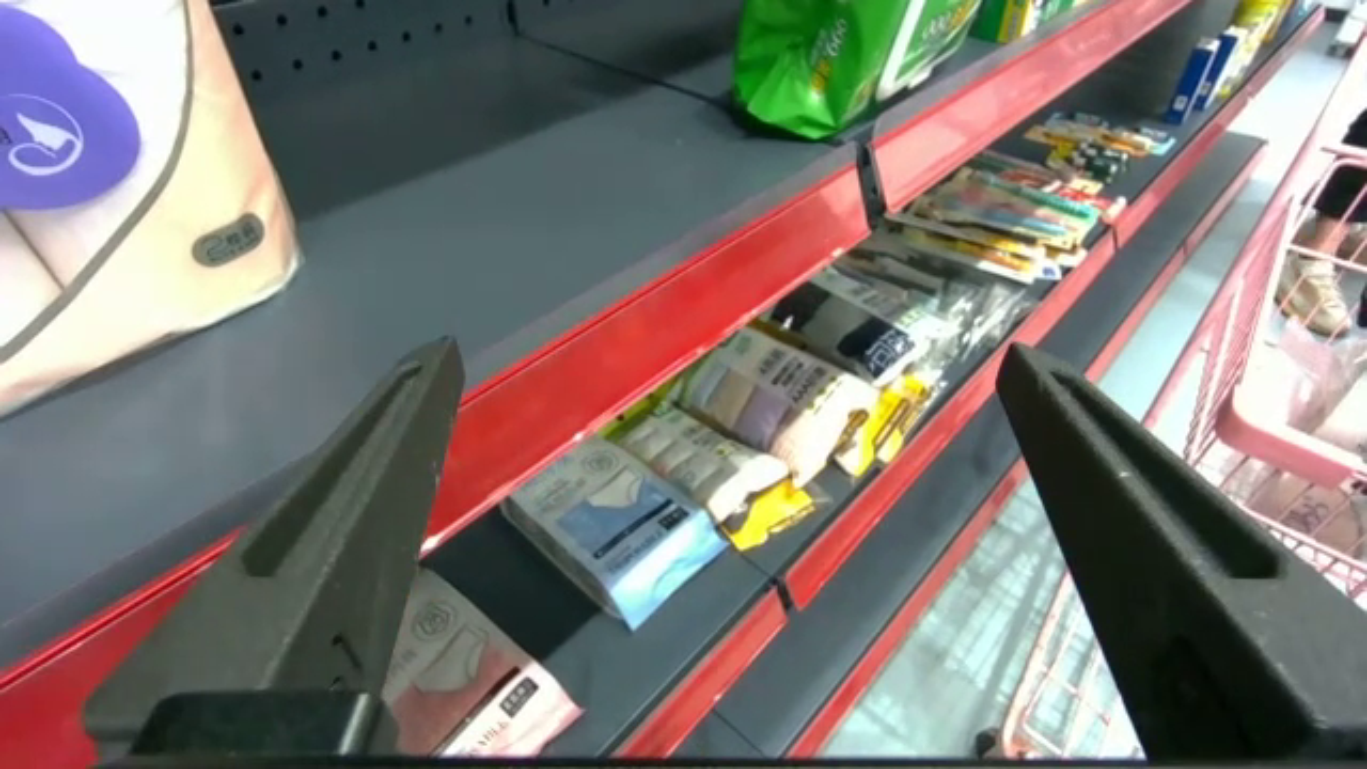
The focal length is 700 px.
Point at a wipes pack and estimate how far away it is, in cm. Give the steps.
Position in the image: (614, 524)
Edge pixels: (568, 573), (658, 478)
Span in the image = sqrt((658 - 568)**2 + (573 - 478)**2) = 131 px
Actual span ~ 12.6 cm
Distance = focal length * actual span / span in the image = 700 * 12.6 / 131 = 67.3 cm
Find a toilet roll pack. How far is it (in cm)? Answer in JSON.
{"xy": [150, 246], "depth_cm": 24.0}
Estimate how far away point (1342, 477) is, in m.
0.482
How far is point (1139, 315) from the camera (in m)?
1.522
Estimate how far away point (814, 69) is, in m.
0.358
